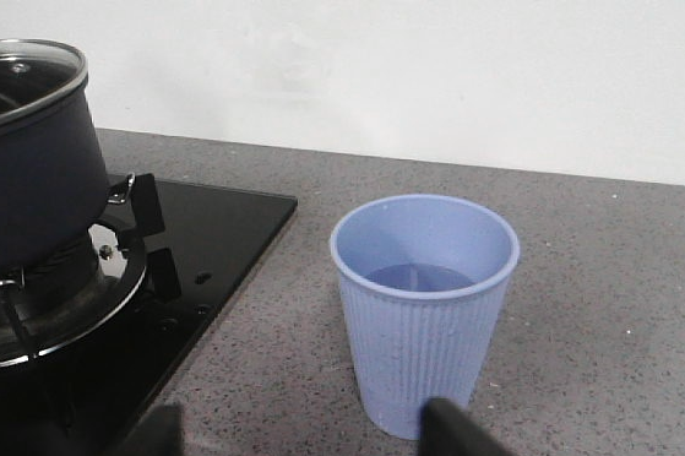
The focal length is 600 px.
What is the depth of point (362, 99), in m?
0.551
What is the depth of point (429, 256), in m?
0.311
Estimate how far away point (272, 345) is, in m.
0.377
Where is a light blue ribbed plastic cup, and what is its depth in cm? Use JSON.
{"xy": [425, 262], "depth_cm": 31.3}
